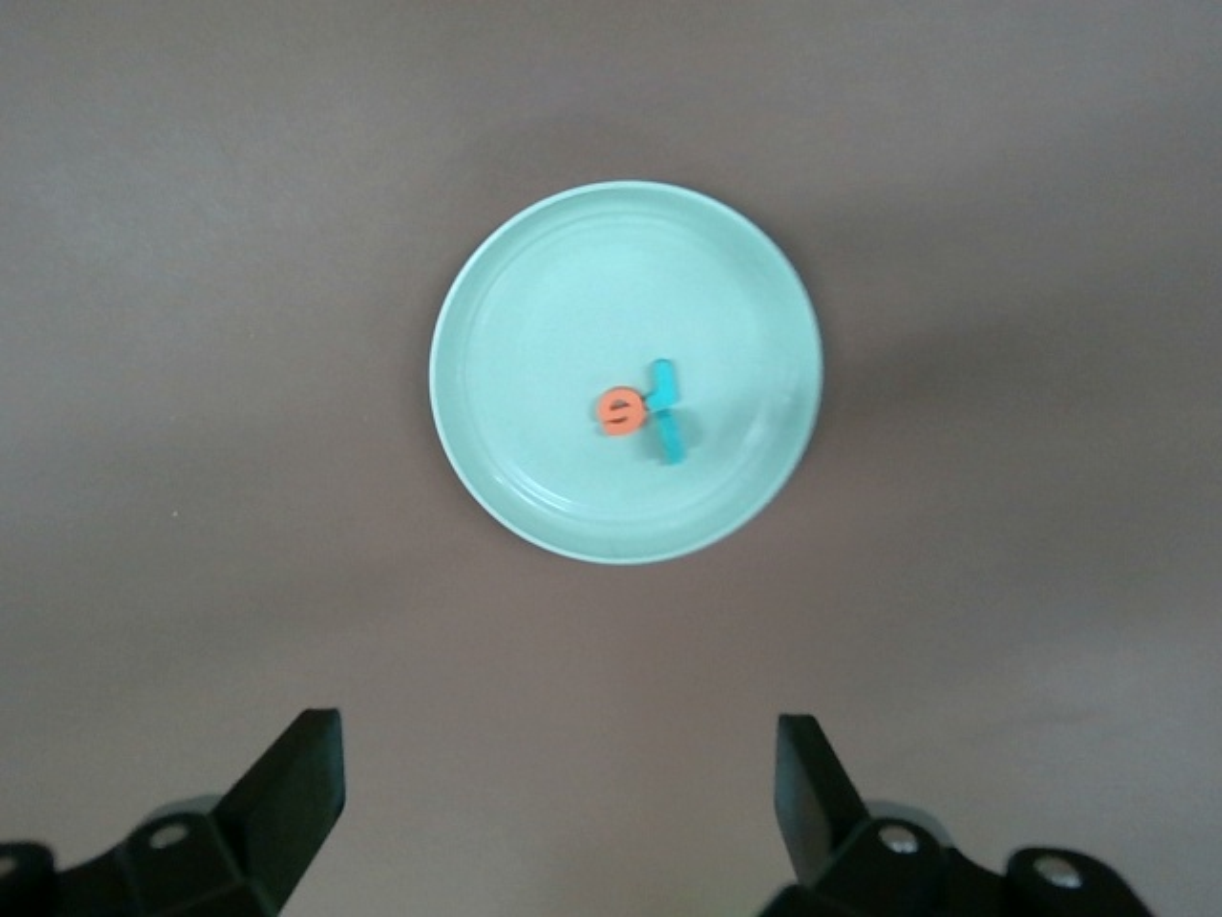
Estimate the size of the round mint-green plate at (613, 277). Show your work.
Physical size ≈ 19.6 cm
Edges: (430, 372), (821, 372)
Size in pixels = 821 - 430 = 391 px
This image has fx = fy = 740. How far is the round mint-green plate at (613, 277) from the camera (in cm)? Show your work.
Depth = focal length × physical size / size in pixels = 740 × 19.6 / 391 = 37.1 cm
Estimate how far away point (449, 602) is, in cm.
44.2
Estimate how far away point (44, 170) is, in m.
0.35
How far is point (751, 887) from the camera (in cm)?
53.6
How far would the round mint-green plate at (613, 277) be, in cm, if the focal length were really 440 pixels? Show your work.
Depth = focal length × physical size / size in pixels = 440 × 19.6 / 391 = 22.1 cm
